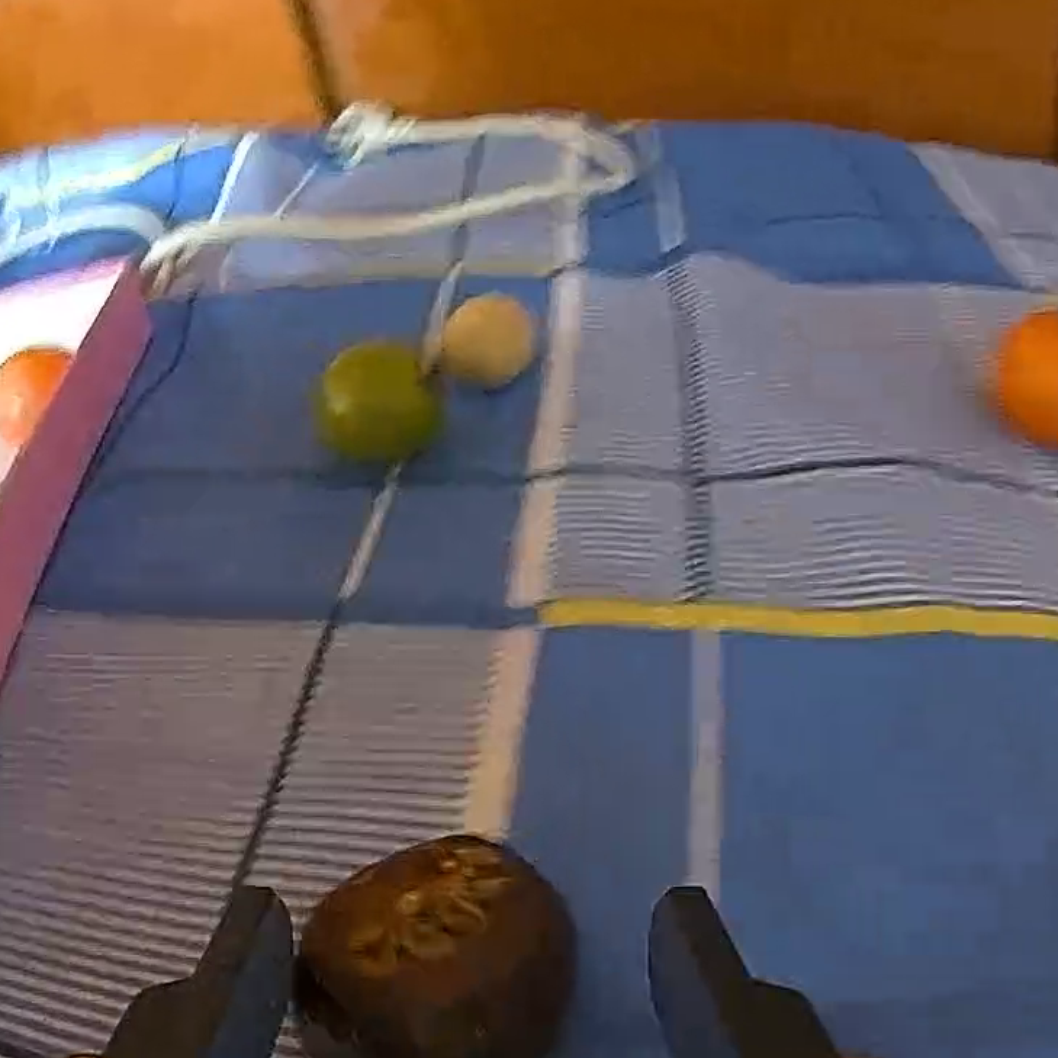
Comparing closeness to the camera, which of these claims is a mistake: the pale yellow ball is nearer or the dark round fruit seen at 434,974 is nearer?
1) the dark round fruit is nearer
2) the pale yellow ball is nearer
2
Compared with the green fruit seen at 379,404, does the dark round fruit seen at 434,974 have more room between it and the photo's top edge?
1) yes
2) no
1
